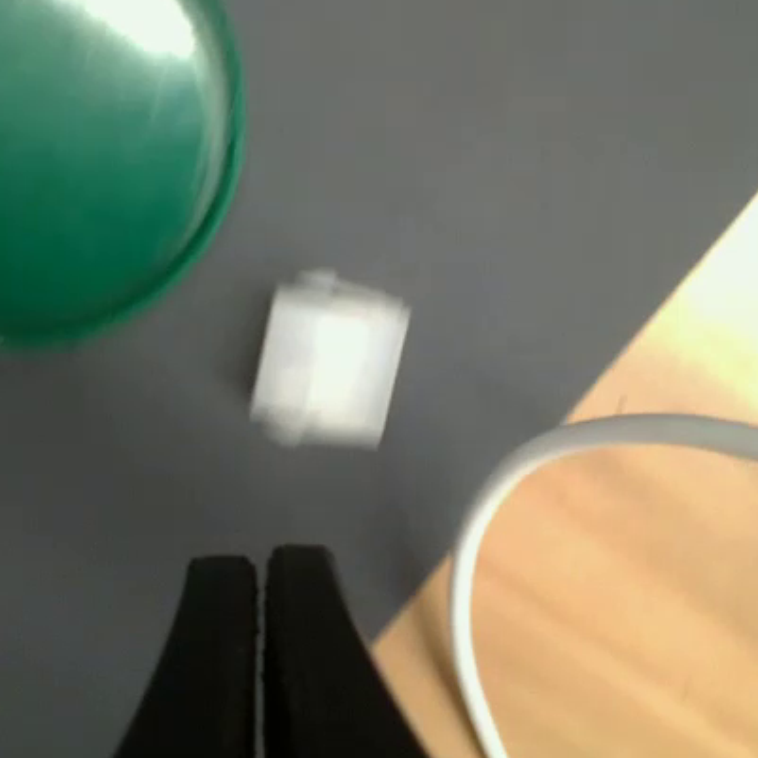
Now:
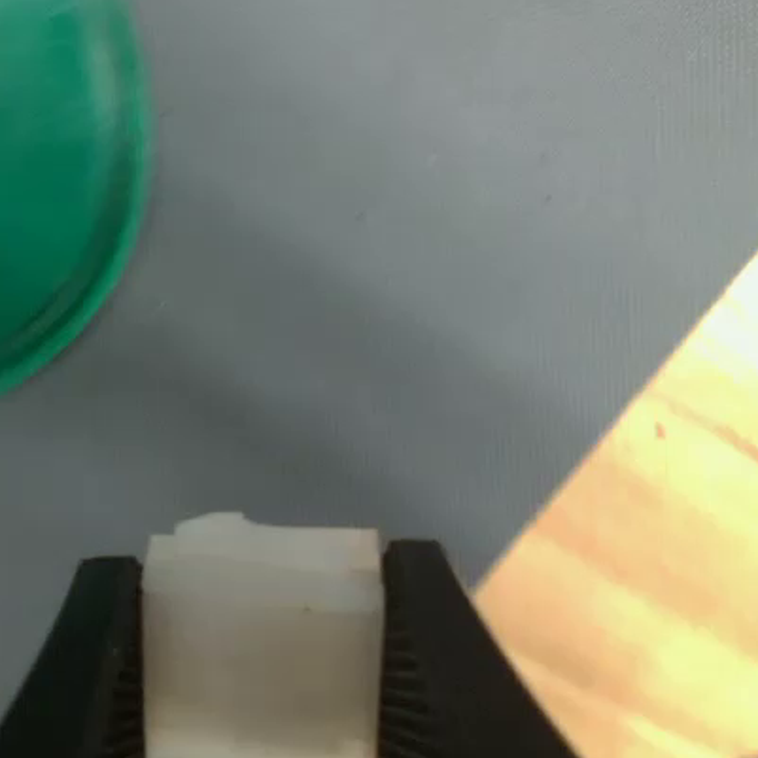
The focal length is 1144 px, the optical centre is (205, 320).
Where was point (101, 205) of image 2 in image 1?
[195, 196]
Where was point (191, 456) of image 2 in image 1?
[244, 409]
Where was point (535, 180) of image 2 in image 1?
[527, 203]
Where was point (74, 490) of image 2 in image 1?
[145, 433]
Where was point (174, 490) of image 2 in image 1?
[227, 438]
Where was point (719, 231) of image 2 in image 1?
[663, 252]
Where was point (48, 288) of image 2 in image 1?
[146, 259]
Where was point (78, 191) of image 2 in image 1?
[178, 185]
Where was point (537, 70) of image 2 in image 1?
[532, 120]
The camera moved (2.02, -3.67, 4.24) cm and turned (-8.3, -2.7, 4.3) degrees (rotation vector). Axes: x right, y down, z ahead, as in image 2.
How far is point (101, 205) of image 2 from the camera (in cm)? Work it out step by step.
Same point in image 1: (195, 196)
Lens distortion: small
Without the rotation = (195, 196) rotated by (8.3, 2.7, -4.3) degrees = (234, 24)
Parallax in y = 24 − 205 = -181 px
Pixels from centre = 24 − 320 = -296 px
Depth = (focal length × move down − pixels from centre × move ahead) / parallax = (1144 × (-3.67) − (-296) × 4.24) / (-181) = (-4198.48 − (-1255.04)) / (-181) = -2943.44 / (-181) = 16.3 cm
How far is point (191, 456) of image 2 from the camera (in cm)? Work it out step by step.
Same point in image 1: (244, 409)
Lens distortion: small
Without the rotation = (244, 409) rotated by (8.3, 2.7, -4.3) degrees = (298, 238)
Parallax in y = 238 − 456 = -218 px
Pixels from centre = 238 − 320 = -82 px
Depth = (focal length × move down − pixels from centre × move ahead) / parallax = (1144 × (-3.67) − (-82) × 4.24) / (-218) = (-4198.48 − (-347.68)) / (-218) = -3850.8 / (-218) = 17.7 cm
